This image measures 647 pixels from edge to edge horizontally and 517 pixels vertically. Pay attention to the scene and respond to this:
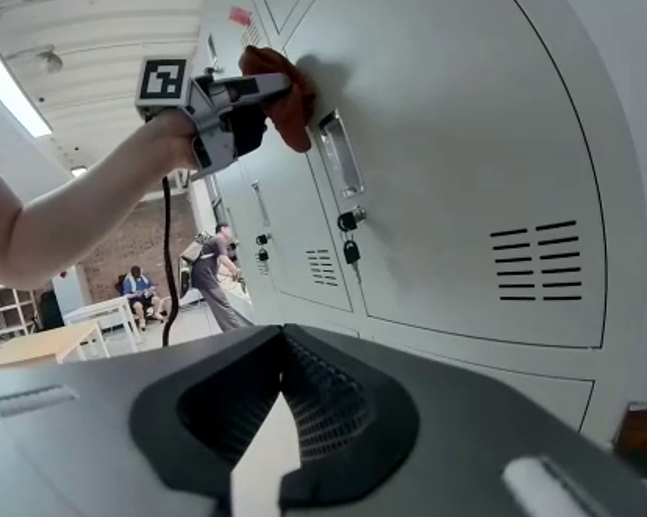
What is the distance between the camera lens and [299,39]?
0.236 meters

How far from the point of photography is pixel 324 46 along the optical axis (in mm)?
215

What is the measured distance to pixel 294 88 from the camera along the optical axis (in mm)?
255

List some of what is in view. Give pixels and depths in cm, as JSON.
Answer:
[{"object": "door", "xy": [450, 111], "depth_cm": 15.9}, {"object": "cloth", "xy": [288, 102], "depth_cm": 25.5}, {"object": "handle", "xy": [338, 172], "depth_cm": 28.3}]

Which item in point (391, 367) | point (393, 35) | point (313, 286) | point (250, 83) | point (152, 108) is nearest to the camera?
point (391, 367)

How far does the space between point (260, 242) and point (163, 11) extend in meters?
1.960

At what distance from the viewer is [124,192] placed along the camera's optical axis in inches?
8.02

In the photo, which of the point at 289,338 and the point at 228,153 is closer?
the point at 289,338

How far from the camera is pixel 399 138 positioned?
20.4 cm

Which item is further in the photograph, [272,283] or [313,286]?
[272,283]

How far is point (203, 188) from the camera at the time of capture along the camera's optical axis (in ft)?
11.180

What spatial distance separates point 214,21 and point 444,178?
26.35 inches

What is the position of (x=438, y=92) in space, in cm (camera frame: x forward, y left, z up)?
(15.8, -10.0, 12.9)

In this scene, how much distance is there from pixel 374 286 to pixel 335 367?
0.770ft

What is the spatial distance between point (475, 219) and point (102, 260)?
200.14 inches

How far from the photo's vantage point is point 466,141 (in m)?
0.161

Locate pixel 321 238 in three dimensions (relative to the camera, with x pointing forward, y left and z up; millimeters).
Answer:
(363, 3, 31)

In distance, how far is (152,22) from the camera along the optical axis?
892mm
